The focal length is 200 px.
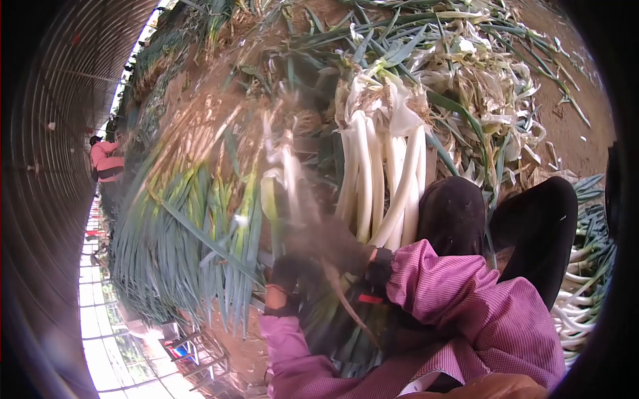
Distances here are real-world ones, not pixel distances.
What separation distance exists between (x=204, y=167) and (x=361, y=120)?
1.958 feet

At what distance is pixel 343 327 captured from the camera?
1.151 ft

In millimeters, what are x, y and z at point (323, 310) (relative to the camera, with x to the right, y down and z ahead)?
(24, 233, 362)

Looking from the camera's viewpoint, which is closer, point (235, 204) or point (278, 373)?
point (278, 373)

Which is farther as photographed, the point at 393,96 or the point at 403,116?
the point at 393,96

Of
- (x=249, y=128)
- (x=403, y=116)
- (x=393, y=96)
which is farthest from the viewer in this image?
(x=249, y=128)

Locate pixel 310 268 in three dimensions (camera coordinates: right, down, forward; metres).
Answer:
(-0.001, 0.168, 0.443)

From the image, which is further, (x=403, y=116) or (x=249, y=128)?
(x=249, y=128)

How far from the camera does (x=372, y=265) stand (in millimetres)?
281

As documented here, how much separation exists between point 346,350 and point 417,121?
1.382 feet

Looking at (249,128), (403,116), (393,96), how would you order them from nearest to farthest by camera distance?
(403,116), (393,96), (249,128)

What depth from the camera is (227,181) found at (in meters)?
0.630

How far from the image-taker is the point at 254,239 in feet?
1.839

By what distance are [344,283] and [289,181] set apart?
269 mm

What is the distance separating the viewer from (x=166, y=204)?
59.4 cm

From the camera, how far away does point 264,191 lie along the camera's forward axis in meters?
0.549

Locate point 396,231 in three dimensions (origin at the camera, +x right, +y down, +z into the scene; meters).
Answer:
(0.146, 0.063, 0.325)

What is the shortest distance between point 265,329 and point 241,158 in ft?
1.587

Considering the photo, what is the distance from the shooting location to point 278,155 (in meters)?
0.521

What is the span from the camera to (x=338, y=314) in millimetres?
353

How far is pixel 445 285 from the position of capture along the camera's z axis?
0.218m

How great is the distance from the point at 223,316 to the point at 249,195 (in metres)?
0.507

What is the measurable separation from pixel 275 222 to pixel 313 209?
20.4 centimetres
